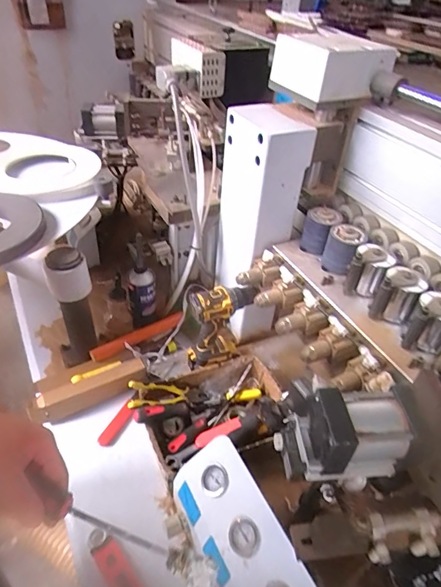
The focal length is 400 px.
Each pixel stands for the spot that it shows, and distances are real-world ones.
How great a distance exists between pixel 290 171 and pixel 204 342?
38.9 centimetres

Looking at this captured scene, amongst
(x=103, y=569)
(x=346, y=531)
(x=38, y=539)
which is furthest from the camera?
(x=38, y=539)

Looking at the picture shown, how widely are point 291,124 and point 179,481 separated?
655 millimetres

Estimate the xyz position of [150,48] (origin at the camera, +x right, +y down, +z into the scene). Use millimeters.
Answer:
(-248, -866, 1426)

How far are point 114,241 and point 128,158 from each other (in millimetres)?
276

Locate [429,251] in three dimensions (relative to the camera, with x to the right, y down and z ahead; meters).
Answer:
(0.358, -0.072, 0.693)

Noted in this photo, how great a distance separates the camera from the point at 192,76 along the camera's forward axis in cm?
83.8

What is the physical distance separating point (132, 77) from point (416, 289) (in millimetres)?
1253

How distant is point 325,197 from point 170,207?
1.113ft

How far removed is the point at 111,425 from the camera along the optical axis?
2.668 ft

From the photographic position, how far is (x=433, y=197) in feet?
2.236

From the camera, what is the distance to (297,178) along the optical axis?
30.04 inches

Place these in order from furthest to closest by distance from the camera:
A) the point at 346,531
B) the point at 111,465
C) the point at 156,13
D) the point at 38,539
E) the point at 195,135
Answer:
the point at 156,13 → the point at 38,539 → the point at 195,135 → the point at 111,465 → the point at 346,531

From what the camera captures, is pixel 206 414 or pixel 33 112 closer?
pixel 206 414

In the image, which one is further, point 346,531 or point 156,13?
point 156,13

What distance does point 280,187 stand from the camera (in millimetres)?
768

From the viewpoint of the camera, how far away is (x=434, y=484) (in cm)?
47.3

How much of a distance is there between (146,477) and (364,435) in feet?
1.575

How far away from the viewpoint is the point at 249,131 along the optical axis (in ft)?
2.371

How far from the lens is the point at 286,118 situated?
753 mm

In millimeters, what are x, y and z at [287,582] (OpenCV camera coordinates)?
(87, 373, 522)

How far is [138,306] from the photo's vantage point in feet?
3.276

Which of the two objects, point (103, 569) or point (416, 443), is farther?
point (103, 569)
